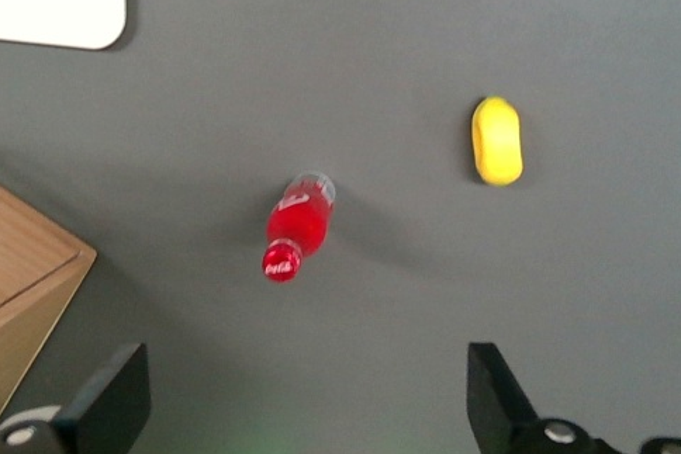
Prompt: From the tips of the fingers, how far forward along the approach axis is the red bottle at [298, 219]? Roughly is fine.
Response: Something like 30 cm.

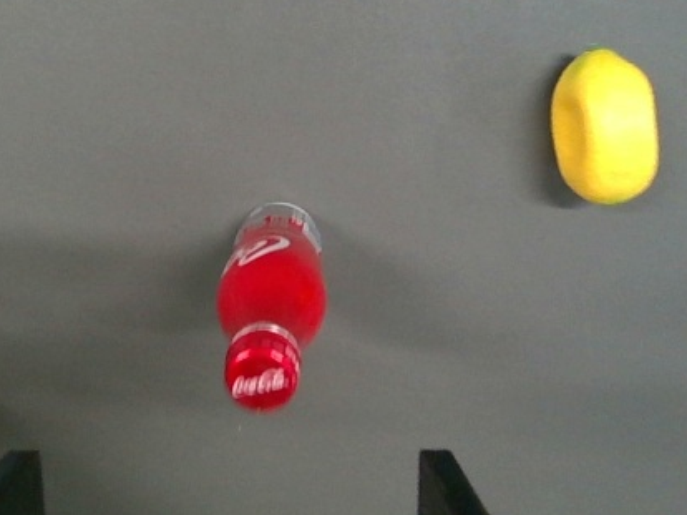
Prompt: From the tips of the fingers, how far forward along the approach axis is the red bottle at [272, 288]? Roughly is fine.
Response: Something like 12 cm.

